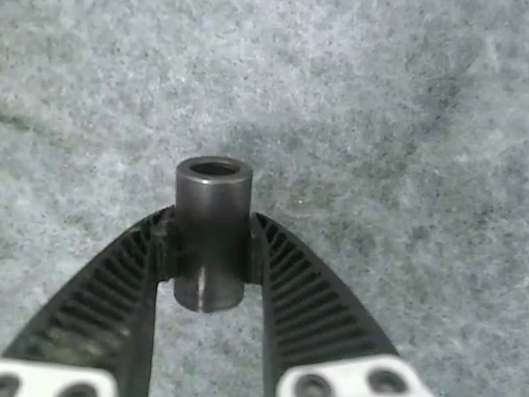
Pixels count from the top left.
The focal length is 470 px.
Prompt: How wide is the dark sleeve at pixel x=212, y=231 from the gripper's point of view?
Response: ~1.8 cm

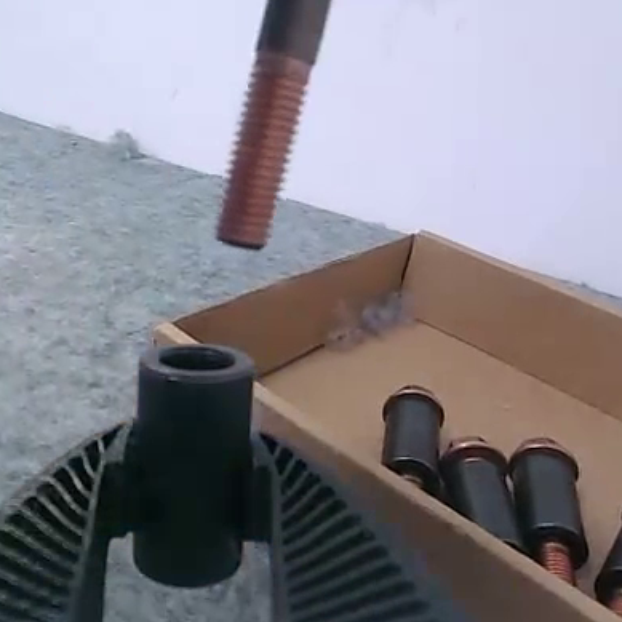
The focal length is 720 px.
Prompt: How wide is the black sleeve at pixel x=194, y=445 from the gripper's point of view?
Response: ~2.1 cm

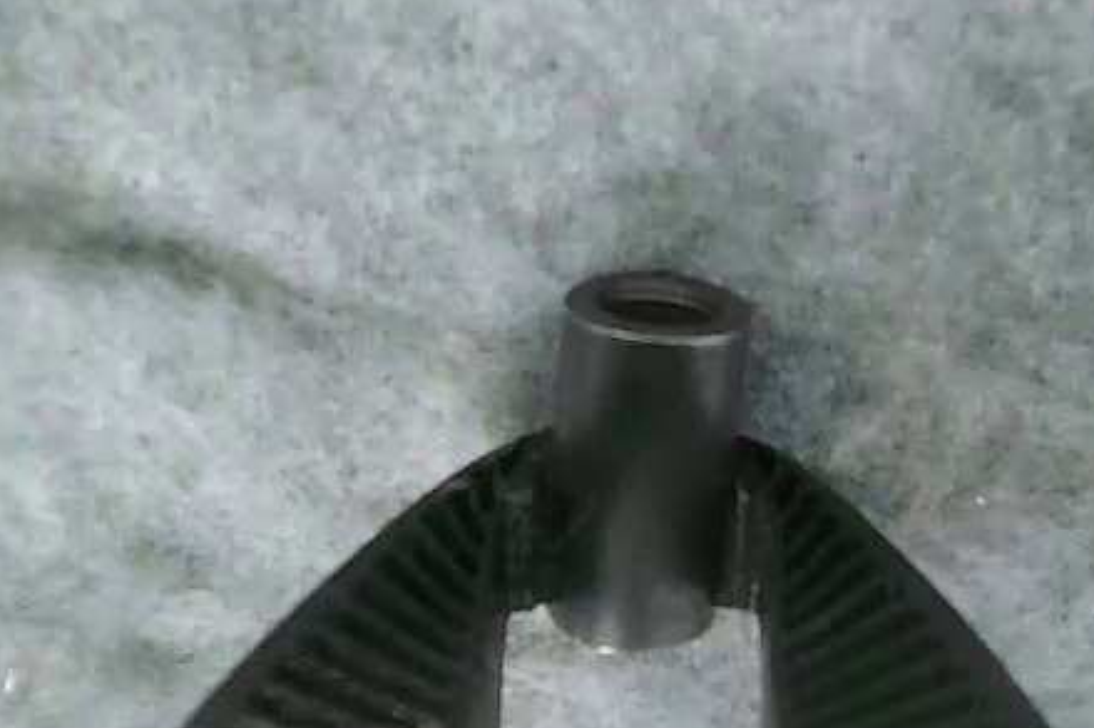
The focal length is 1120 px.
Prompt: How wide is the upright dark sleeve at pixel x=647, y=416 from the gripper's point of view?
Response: ~1.7 cm

